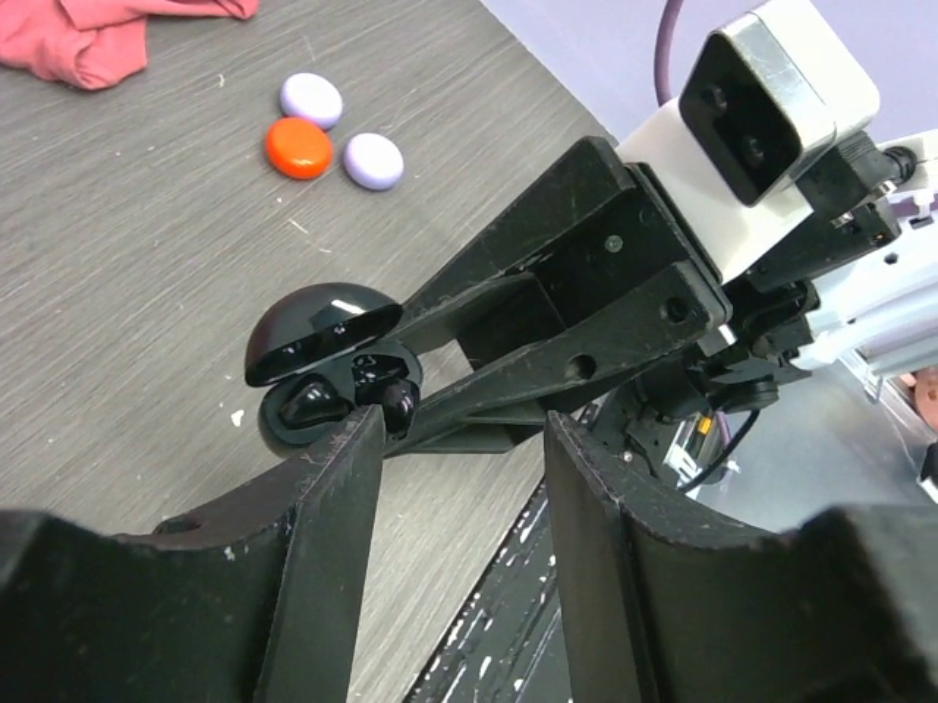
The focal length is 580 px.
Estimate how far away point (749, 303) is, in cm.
28.3
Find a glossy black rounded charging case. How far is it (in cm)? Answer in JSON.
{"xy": [317, 347], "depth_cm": 15.1}
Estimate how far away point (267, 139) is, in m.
0.426
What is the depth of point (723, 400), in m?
0.428
